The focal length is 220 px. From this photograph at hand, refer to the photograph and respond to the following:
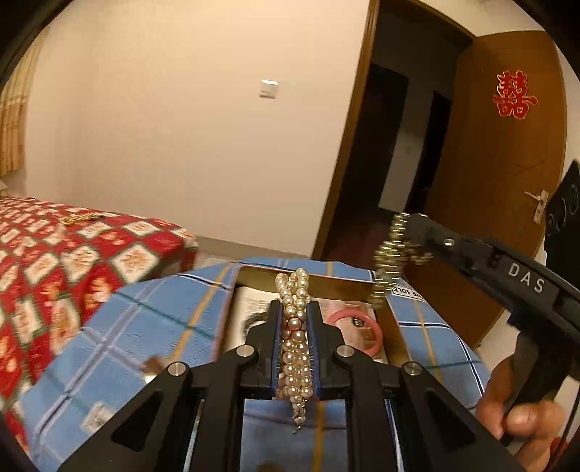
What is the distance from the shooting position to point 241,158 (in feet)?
3.67

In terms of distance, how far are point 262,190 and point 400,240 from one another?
3.768 ft

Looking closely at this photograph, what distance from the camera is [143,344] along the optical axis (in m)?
0.18

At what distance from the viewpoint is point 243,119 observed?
1010mm

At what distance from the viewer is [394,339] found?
228 millimetres

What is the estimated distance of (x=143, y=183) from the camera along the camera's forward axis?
1142 mm

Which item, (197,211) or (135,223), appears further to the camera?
(197,211)

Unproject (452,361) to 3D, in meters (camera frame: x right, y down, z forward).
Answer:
(0.225, 0.155, 0.225)

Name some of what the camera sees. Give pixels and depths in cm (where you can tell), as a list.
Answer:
- brown door [508, 182]
- red double-happiness sign [515, 94]
- tin [315, 278]: 28.4 cm

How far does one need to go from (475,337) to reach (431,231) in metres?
1.18

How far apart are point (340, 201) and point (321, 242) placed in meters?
1.59

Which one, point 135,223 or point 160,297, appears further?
point 135,223

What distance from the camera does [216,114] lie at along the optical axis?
98.5 cm

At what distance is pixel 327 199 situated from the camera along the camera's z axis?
1248 millimetres

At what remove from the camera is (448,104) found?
2.01m

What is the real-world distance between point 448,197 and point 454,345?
4.231 ft

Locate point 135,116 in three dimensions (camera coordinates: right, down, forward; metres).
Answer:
(-0.956, -0.815, 0.923)

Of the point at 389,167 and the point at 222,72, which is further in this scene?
the point at 389,167
